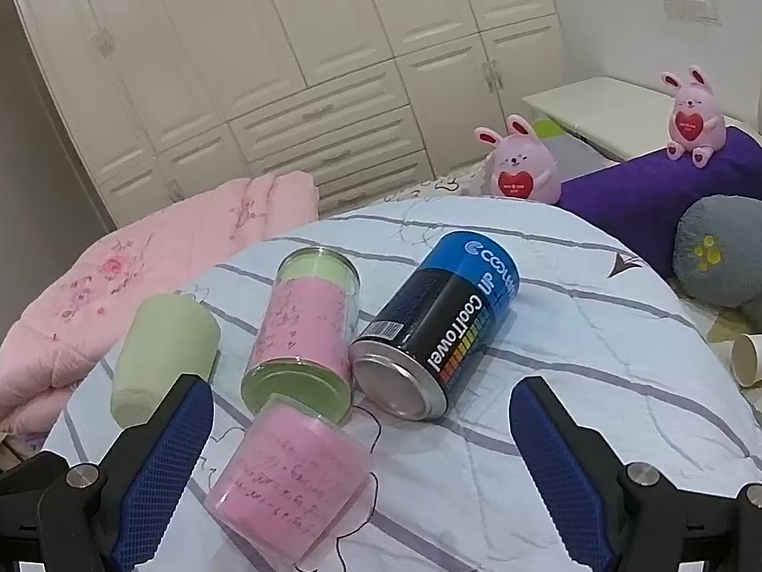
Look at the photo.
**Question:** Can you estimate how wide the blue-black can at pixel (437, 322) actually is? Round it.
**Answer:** 6 cm.

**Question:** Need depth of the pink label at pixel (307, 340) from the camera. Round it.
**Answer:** 27 cm.

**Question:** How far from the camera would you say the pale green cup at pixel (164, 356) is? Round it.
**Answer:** 32 cm.

